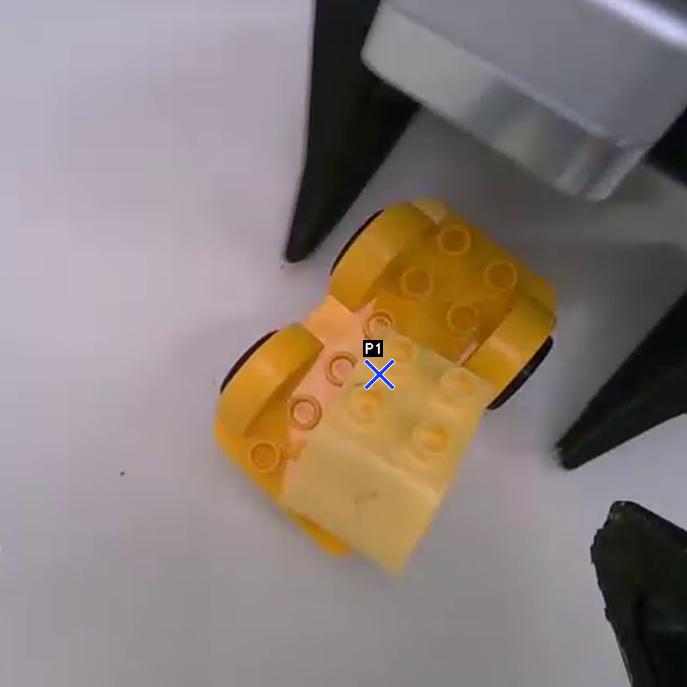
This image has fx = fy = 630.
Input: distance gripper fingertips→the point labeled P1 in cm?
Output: ~7.0 centimetres.
